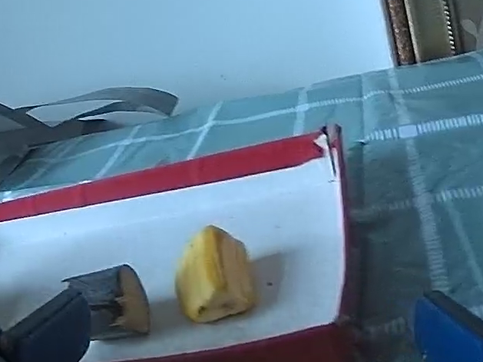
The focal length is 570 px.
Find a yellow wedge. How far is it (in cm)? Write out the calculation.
Pixel: (213, 274)
Edges: (175, 283), (251, 263)
Size in pixels = √((251 − 175)² + (283 − 263)²) = 79 px
True size ≈ 3.9 cm
Distance = focal length × true size / size in pixels = 570 × 3.9 / 79 = 28.1 cm
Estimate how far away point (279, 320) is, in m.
0.256
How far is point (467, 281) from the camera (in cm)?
24.4
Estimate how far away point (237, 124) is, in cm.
53.6
